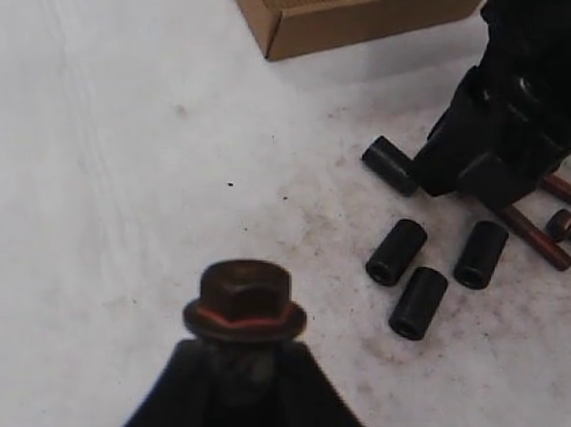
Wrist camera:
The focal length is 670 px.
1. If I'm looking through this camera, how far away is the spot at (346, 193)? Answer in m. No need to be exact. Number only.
0.37
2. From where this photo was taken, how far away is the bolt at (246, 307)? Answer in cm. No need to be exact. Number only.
10
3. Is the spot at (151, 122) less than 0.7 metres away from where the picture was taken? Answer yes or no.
Yes.
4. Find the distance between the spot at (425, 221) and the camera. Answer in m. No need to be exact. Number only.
0.38
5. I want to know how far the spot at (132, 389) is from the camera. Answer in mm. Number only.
298
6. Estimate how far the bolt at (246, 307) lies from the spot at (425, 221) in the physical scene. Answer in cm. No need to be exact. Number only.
29
